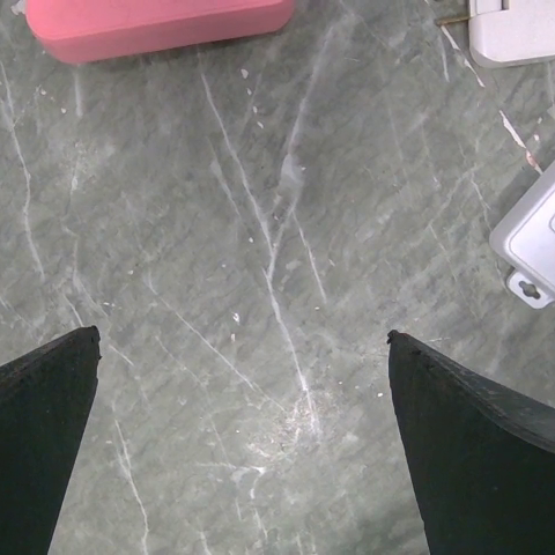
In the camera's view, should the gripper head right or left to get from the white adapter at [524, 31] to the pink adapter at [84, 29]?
left

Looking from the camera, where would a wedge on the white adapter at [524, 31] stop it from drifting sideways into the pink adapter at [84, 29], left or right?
left

